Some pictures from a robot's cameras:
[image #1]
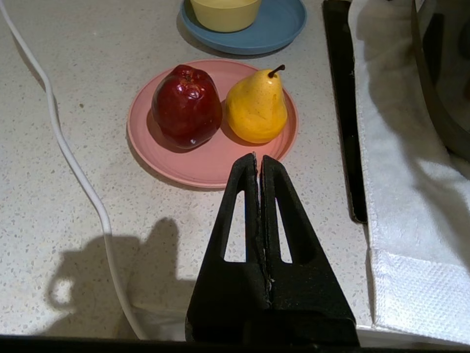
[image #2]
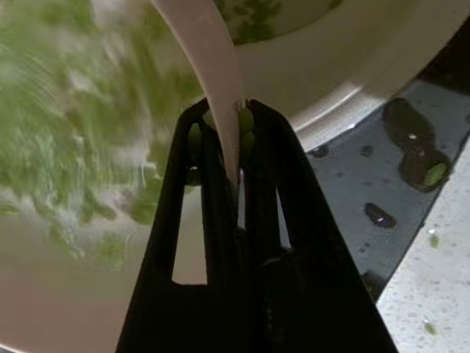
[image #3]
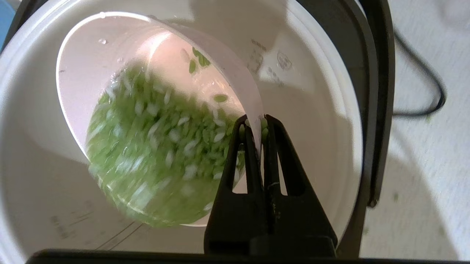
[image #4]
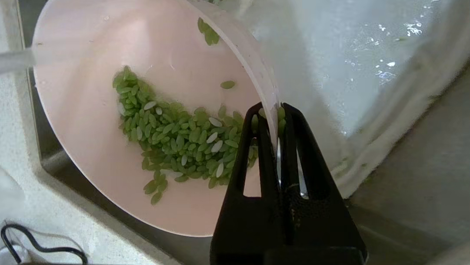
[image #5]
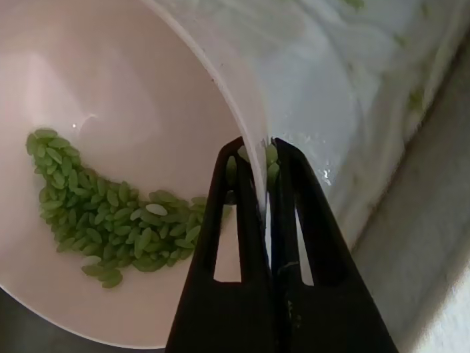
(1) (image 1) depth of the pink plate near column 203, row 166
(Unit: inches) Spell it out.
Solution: Fifteen inches
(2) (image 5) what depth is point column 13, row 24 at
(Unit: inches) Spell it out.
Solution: Six inches
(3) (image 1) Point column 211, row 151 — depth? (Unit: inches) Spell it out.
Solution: Sixteen inches
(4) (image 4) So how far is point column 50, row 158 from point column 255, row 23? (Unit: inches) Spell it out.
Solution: Thirteen inches
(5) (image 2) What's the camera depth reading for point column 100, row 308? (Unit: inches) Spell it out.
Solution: Seven inches
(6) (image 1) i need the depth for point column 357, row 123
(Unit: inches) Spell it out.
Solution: Seventeen inches
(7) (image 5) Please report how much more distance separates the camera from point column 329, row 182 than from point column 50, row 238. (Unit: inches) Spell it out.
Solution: Ten inches
